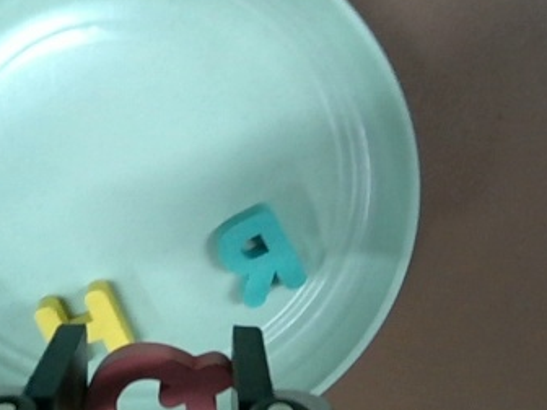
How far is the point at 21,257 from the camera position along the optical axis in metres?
0.229

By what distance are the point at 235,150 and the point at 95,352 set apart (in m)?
0.094

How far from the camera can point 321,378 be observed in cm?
24.1

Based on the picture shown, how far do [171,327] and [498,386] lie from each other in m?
0.141

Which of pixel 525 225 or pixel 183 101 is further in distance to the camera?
pixel 525 225

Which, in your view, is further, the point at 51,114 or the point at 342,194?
the point at 342,194

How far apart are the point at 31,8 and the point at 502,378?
0.238 metres

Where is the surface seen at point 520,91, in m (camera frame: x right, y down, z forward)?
(0.089, -0.042, 0.237)

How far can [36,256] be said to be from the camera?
0.230 meters

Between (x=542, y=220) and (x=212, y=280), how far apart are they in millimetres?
130

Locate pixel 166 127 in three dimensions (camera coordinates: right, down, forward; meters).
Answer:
(-0.038, -0.027, 0.220)

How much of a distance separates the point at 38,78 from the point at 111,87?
0.083 ft

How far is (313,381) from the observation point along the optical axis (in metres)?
0.242

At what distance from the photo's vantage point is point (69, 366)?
5.54 inches

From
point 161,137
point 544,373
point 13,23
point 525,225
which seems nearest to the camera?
point 13,23

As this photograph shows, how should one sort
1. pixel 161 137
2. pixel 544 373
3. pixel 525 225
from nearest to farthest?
pixel 161 137 < pixel 525 225 < pixel 544 373

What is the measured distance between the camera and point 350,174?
0.760 ft

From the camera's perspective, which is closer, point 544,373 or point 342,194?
point 342,194

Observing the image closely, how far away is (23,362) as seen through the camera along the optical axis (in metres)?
0.240

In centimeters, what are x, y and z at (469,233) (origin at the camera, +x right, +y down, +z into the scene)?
(7.5, 1.0, 25.6)

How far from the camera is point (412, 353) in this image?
10.77 inches

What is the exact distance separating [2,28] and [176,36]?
59 mm

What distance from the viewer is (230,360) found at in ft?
0.520
